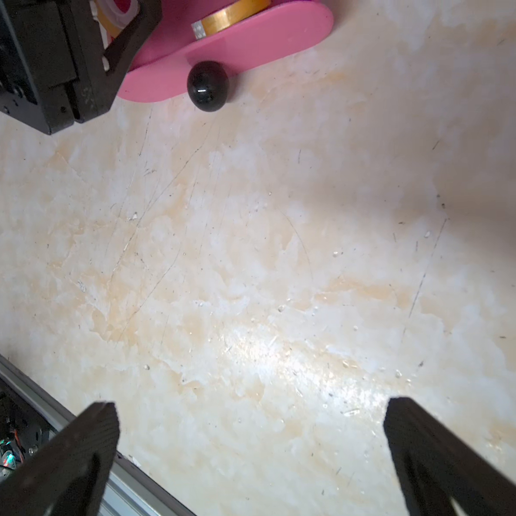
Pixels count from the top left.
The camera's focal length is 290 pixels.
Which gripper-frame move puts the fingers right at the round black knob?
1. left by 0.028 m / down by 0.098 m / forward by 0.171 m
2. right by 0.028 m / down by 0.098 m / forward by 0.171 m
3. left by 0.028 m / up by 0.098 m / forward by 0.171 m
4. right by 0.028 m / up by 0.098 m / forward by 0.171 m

3

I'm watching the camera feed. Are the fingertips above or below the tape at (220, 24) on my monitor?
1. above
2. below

2

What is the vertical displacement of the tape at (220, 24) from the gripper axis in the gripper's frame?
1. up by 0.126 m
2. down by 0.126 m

1

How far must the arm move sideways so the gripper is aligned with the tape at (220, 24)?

left by 0.017 m

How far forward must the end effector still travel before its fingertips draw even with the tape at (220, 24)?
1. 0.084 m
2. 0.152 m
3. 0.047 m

2

